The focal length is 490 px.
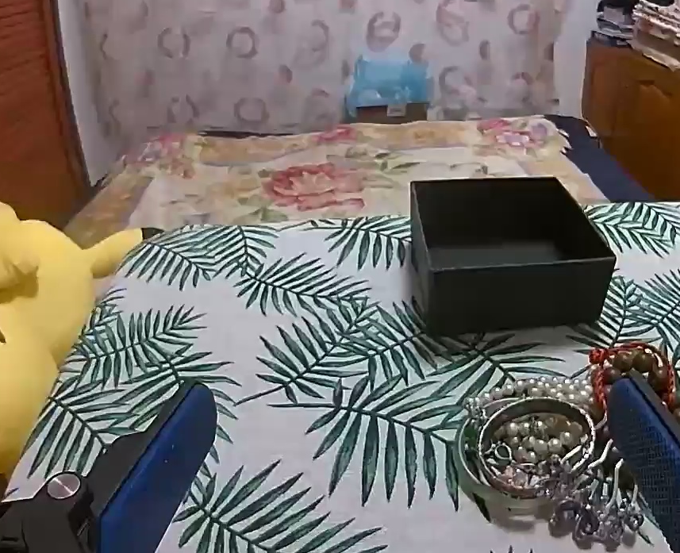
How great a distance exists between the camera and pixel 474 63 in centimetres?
200.0

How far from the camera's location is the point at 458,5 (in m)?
1.871

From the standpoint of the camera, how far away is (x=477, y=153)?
1.317 metres

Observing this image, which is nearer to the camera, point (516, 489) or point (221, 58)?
point (516, 489)

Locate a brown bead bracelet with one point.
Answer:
[639,362]

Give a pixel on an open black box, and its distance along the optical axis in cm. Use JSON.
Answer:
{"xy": [509, 251], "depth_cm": 39.6}

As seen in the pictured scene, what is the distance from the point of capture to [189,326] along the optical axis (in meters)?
0.357

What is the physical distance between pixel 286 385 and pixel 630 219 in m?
0.364

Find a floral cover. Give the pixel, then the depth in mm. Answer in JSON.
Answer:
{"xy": [333, 173], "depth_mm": 1275}

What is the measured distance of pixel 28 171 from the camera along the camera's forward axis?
1006 mm

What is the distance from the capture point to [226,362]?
0.324 metres

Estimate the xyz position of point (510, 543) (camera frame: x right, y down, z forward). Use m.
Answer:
(0.077, 0.132, 0.201)

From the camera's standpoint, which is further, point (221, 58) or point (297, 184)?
point (221, 58)

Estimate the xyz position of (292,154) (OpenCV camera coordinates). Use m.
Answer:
(-0.145, -0.355, 1.402)

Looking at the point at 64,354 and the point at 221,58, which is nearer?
the point at 64,354

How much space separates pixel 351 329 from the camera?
0.340 metres

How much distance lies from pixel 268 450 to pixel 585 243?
0.864 ft

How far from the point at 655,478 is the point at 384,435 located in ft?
0.654

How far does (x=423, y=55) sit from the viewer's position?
2010 mm

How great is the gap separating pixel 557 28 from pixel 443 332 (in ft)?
7.094
